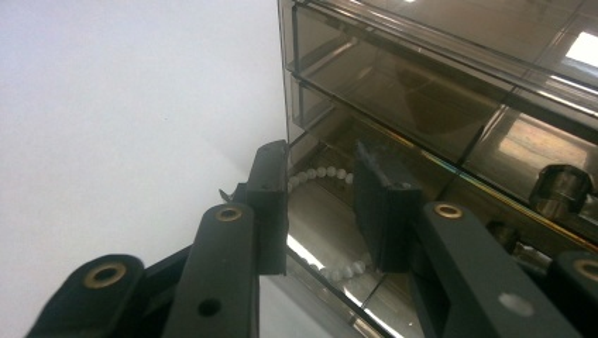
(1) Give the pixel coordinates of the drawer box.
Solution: 436,90
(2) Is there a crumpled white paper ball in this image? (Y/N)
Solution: N.
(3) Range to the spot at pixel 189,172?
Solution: 0.191 m.
